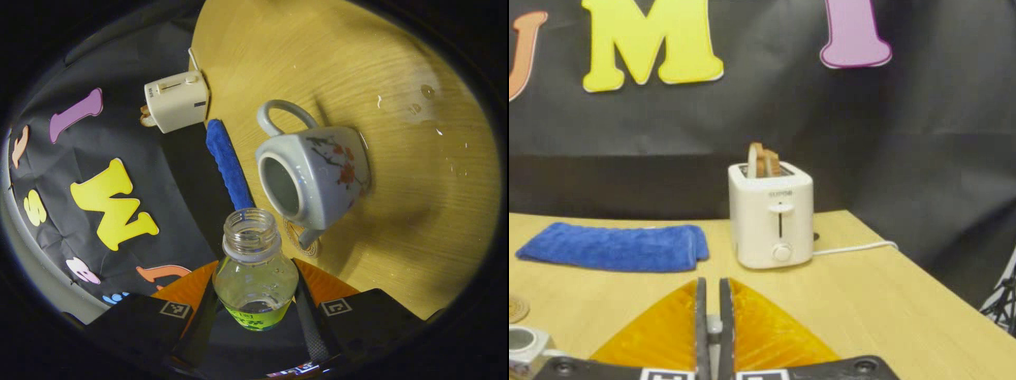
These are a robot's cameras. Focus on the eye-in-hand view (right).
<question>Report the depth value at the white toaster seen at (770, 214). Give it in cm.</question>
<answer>49.9 cm.</answer>
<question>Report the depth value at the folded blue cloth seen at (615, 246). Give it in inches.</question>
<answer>22.7 in.</answer>
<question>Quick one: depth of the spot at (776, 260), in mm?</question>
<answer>518 mm.</answer>
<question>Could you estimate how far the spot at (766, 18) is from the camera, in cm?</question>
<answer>63.0 cm.</answer>
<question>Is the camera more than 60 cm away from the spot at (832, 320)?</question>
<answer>No.</answer>
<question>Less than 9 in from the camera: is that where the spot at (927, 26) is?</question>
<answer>No.</answer>
